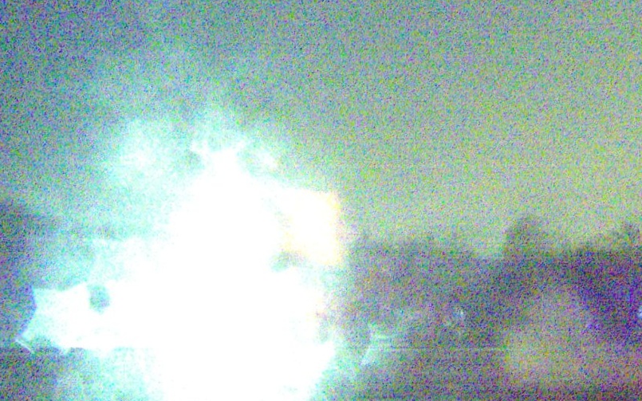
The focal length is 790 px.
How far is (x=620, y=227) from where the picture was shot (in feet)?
154

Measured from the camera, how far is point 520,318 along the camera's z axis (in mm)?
3337

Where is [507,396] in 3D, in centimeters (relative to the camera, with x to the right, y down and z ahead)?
(86, 86, 347)

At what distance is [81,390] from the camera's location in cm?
298

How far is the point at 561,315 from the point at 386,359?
1.23 m

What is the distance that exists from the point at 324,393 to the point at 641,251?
46.5 m

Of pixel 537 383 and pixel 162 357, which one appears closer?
pixel 537 383

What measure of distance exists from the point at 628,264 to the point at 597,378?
45.7 metres

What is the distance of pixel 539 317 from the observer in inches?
134

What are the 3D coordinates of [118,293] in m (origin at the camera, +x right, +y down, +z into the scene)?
(-16.57, 7.52, 66.09)

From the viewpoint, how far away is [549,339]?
326 cm

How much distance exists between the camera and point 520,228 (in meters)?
3.47

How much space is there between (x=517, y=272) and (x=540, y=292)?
136mm

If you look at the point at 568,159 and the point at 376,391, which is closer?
the point at 376,391

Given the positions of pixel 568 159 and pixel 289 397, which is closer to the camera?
pixel 289 397

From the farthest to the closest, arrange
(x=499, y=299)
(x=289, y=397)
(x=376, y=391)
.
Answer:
(x=499, y=299) > (x=376, y=391) > (x=289, y=397)

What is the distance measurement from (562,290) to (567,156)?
57 cm

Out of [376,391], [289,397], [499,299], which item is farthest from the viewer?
[499,299]

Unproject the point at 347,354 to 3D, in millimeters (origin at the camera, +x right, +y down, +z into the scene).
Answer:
(148, 799, 4182)

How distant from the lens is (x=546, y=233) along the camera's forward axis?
11.1 feet

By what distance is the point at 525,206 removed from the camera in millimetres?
3393

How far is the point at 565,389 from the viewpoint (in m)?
3.56

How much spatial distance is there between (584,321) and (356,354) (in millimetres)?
1187
